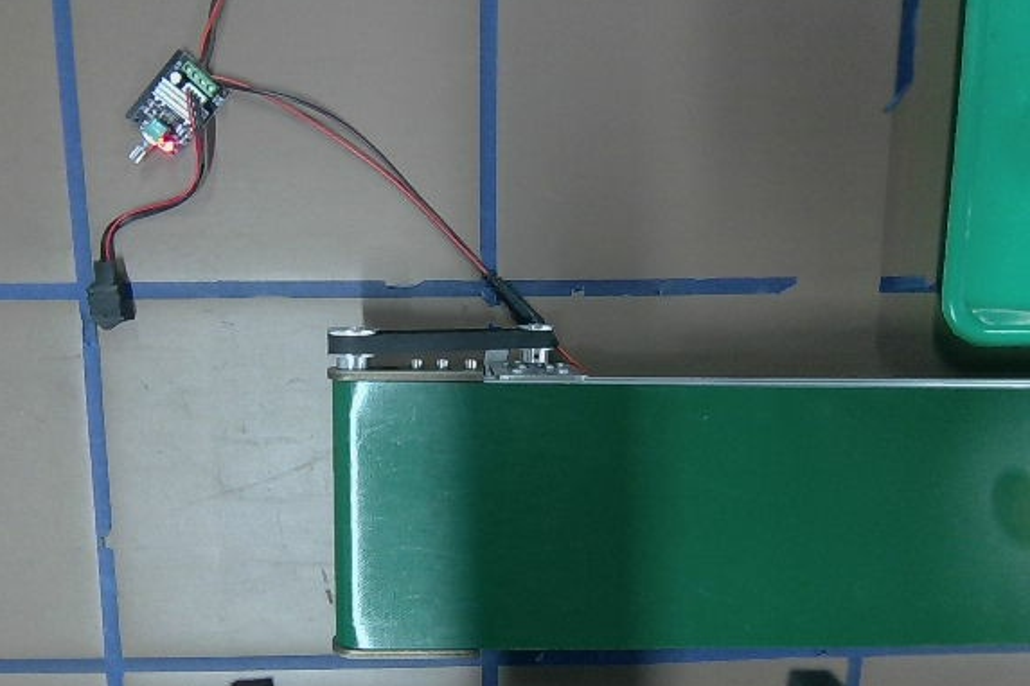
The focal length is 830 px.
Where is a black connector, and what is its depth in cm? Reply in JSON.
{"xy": [108, 293], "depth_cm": 47.7}
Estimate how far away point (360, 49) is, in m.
0.474
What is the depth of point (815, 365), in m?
0.511
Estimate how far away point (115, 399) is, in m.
0.502
